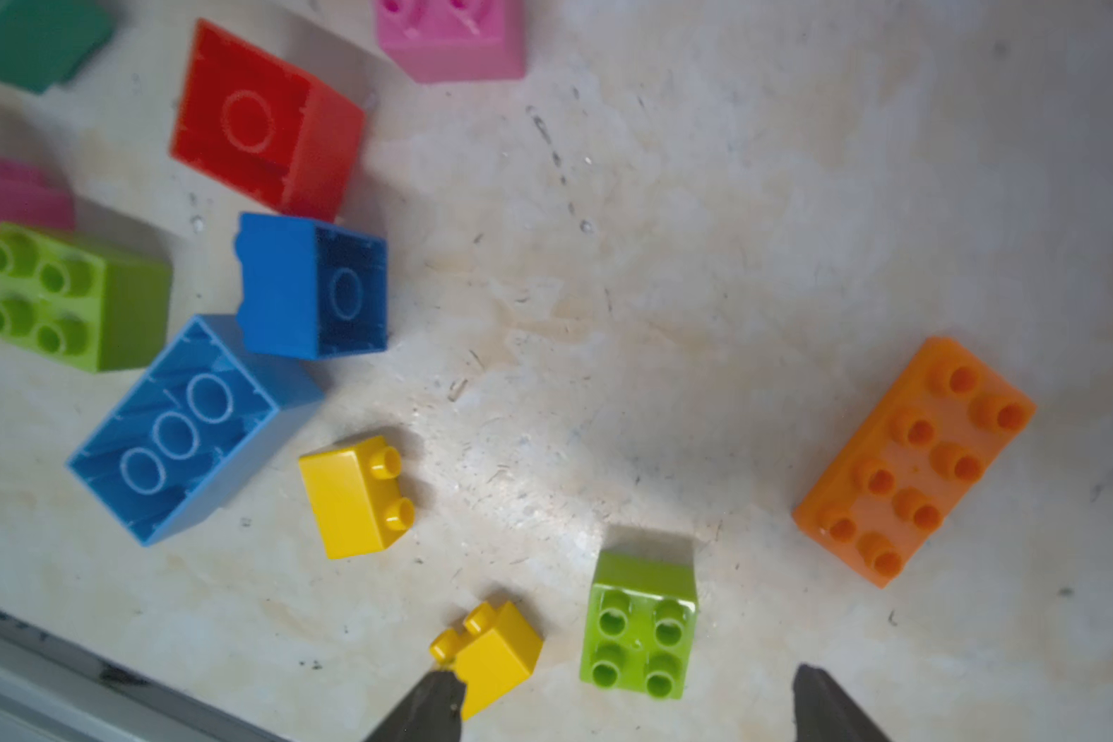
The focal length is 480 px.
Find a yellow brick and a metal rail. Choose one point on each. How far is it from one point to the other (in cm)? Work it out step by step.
Yellow brick: pixel (489, 655), depth ≈ 14.8 cm
Metal rail: pixel (70, 731), depth ≈ 18.5 cm
Offset in the image plane ≈ 18.1 cm
Depth offset = 18.5 − 14.8 = 3.7 cm
Distance = √(offset in the image plane² + depth offset²) = √(18.1² + 3.7²) = 18.5 cm
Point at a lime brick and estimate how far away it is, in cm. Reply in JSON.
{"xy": [638, 624], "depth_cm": 13.7}
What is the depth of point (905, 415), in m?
0.128
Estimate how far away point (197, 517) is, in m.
0.150
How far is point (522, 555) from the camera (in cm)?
15.7
